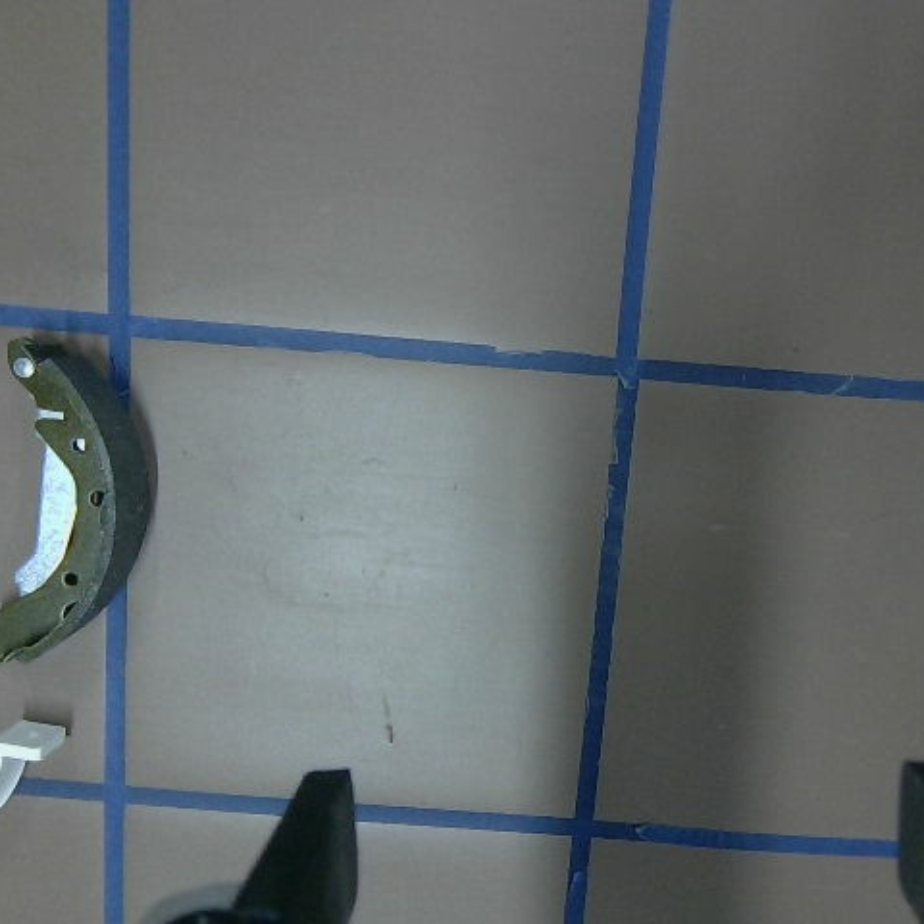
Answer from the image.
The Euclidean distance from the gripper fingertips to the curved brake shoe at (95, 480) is 33.8 centimetres.
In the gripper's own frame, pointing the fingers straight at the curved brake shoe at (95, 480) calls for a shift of 22.4 centimetres left and 2.2 centimetres up.
